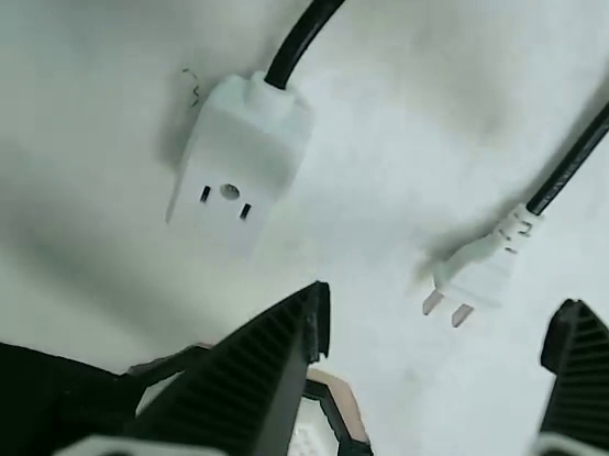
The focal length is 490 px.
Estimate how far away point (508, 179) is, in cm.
14.4
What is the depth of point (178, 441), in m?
0.080
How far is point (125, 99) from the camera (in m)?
0.144
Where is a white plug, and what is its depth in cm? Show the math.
Location: (245, 151)
Endpoints: (190, 137), (291, 182)
Apparent span = √((291 - 190)² + (182 - 137)²) = 111 px
Actual span ≈ 2.8 cm
Depth = focal length × actual span / apparent span = 490 × 2.8 / 111 = 12.4 cm
